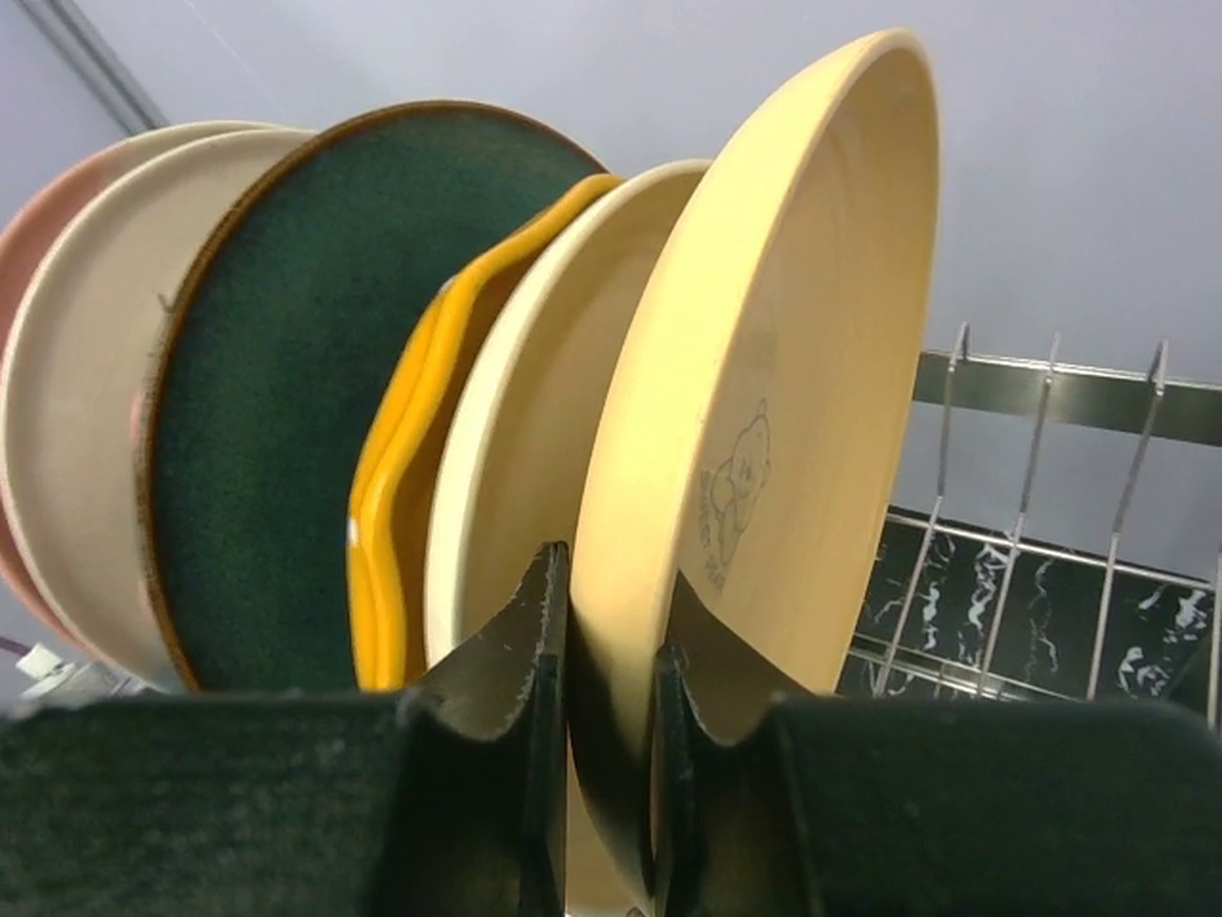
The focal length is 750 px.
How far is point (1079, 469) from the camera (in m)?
0.523
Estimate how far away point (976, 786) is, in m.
0.031
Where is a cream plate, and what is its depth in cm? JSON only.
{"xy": [510, 478], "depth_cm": 13.7}
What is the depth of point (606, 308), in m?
0.151
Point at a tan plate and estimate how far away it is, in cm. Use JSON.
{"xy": [90, 316], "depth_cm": 20.9}
